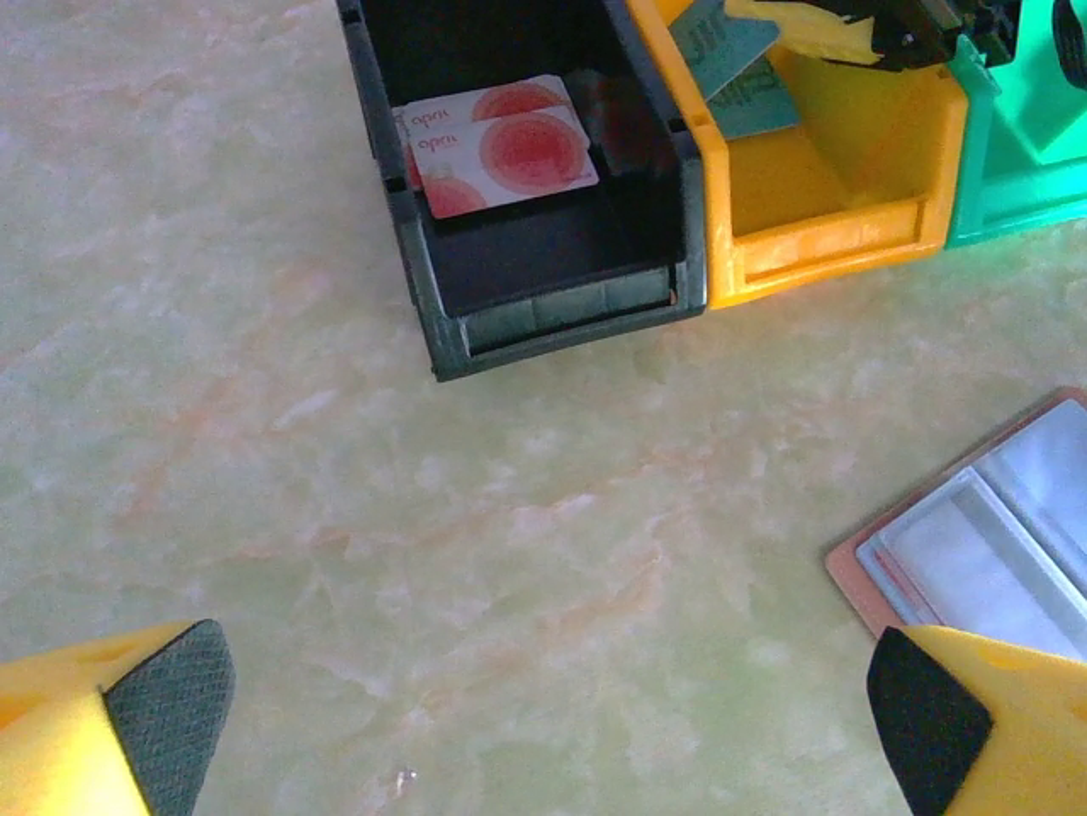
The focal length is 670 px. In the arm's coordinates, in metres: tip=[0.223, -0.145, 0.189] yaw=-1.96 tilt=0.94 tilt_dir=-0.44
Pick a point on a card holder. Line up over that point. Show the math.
Card holder: pixel (994, 544)
Where the gripper would land: (521, 673)
Error right in the picture: about 0.194 m
Error up in the picture: about 0.051 m
Picture right, in the arm's axes = (cos(yaw), sin(yaw)) = (cos(-1.96), sin(-1.96)) = (-0.379, -0.925)
Picture up, in the arm's axes = (-sin(yaw), cos(yaw)) = (0.925, -0.379)
Move = error right * picture right + error up * picture up = 0.194 * (-0.379, -0.925) + 0.051 * (0.925, -0.379) = (-0.026, -0.199) m
Goal = tip + move = (0.223, -0.145) + (-0.026, -0.199) = (0.197, -0.344) m
Length of the move = sqrt((-0.026)^2 + (-0.199)^2) = 0.201 m
Already lined up (within 0.02 m)? 0.201 >= 0.02, so no
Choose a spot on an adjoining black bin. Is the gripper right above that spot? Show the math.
Adjoining black bin: pixel (561, 293)
Where the gripper would land: (521, 673)
Error right in the picture: about 0.011 m
Error up in the picture: about 0.141 m
Picture right, in the arm's axes = (cos(yaw), sin(yaw)) = (cos(-1.96), sin(-1.96)) = (-0.379, -0.925)
Picture up, in the arm's axes = (-sin(yaw), cos(yaw)) = (0.925, -0.379)
Move = error right * picture right + error up * picture up = 0.011 * (-0.379, -0.925) + 0.141 * (0.925, -0.379) = (0.126, -0.064) m
Goal = tip + move = (0.223, -0.145) + (0.126, -0.064) = (0.349, -0.209) m
Length of the move = sqrt(0.126^2 + (-0.064)^2) = 0.141 m
Lined up (within 0.02 m)? 0.141 >= 0.02, so no
